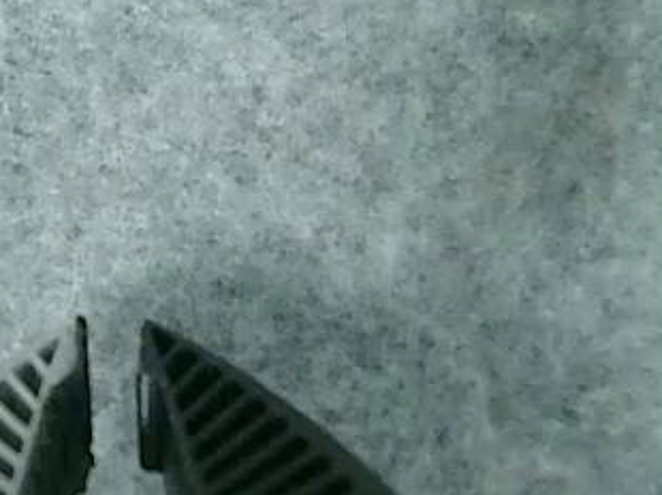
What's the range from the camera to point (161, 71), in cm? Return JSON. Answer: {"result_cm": 14.4}
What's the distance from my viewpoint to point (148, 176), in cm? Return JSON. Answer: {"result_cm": 14.3}
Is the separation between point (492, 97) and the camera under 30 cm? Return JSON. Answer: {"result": true}
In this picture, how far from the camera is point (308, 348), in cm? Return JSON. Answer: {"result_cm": 14.6}
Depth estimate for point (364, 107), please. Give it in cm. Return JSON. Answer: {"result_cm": 15.0}
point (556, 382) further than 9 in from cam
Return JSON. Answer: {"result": false}
